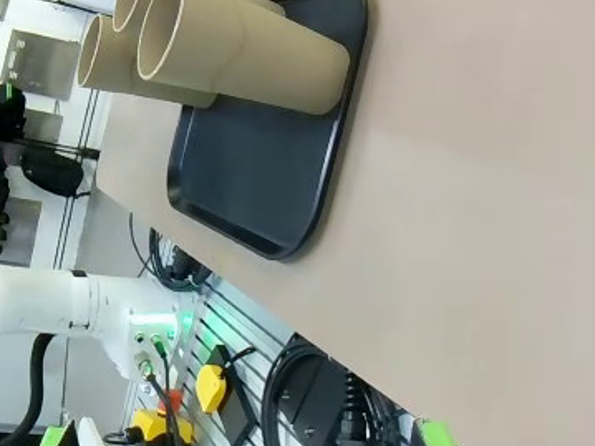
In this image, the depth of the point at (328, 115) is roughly 50.2 cm.
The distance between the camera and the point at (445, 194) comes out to 39.0 cm.
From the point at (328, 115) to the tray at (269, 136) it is 9.7 cm.
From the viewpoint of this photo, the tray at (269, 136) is 58.2 cm away.
